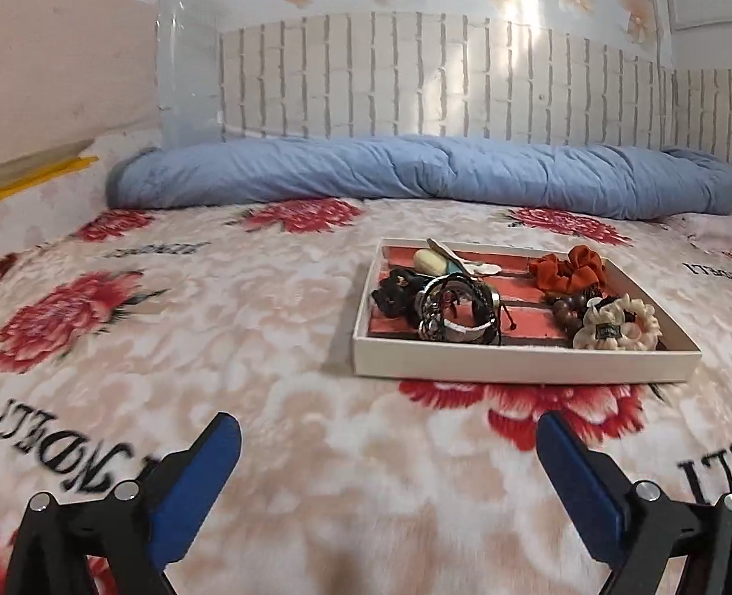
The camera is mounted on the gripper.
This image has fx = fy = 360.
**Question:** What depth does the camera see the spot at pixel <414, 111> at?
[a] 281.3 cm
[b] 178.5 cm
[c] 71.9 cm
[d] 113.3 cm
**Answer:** d

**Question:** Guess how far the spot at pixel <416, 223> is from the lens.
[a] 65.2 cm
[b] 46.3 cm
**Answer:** a

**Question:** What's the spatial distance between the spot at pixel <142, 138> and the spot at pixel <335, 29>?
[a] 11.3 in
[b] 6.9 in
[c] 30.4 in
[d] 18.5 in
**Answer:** c

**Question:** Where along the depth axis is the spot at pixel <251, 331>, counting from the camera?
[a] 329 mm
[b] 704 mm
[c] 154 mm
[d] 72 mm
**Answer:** a

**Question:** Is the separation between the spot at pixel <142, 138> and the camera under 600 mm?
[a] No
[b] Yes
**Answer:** a

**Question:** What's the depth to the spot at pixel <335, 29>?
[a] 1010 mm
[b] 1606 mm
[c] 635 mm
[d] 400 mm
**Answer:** a

